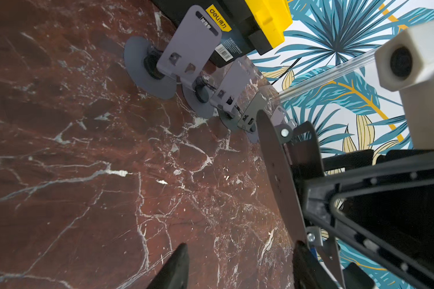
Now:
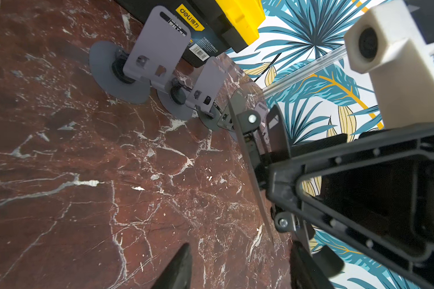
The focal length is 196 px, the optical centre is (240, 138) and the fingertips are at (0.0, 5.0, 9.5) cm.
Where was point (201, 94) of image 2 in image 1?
[225, 94]
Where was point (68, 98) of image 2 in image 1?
[104, 89]
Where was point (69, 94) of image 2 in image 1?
[105, 85]
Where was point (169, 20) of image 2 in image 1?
[204, 19]
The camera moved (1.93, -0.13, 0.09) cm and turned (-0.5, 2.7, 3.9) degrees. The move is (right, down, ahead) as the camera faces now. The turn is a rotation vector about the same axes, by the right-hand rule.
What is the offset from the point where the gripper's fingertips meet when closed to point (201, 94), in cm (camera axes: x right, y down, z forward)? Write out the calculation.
In image 1: (225, 94)
Lens distortion: small
Without the rotation = (225, 94) rotated by (0.5, -2.7, -3.9) degrees = (213, 93)
Parallax in x = 213 − 201 = 12 px
Pixels from centre = 213 − 240 = -27 px
Depth = (focal length × move right − pixels from centre × move ahead) ÷ parallax = (196 × 1.93 − (-27) × 0.09) ÷ 12 = (378.28 − (-2.43)) ÷ 12 = 380.71 ÷ 12 = 31.7 cm
Right of the camera ≈ -6.3 cm
Down from the camera ≈ -6.6 cm
From the fingertips = (right, down, depth) − fingertips = (-6.3, -6.6, 31.7) − (0.0, 5.0, 9.5) = (-6.3, -11.6, 22.2) cm
Between the fingers? no
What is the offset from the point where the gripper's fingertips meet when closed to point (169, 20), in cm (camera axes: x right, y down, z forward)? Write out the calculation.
In image 1: (204, 19)
Lens distortion: small
Without the rotation = (204, 19) rotated by (0.5, -2.7, -3.9) degrees = (186, 18)
Parallax in x = 186 − 169 = 17 px
Pixels from centre = 186 − 240 = -54 px
Depth = (focal length × move right − pixels from centre × move ahead) ÷ parallax = (196 × 1.93 − (-54) × 0.09) ÷ 17 = (378.28 − (-4.86)) ÷ 17 = 383.14 ÷ 17 = 22.5 cm
Right of the camera ≈ -8.2 cm
Down from the camera ≈ -12.8 cm
From the fingertips = (right, down, depth) − fingertips = (-8.2, -12.8, 22.5) − (0.0, 5.0, 9.5) = (-8.2, -17.8, 13.0) cm
Between the fingers? no
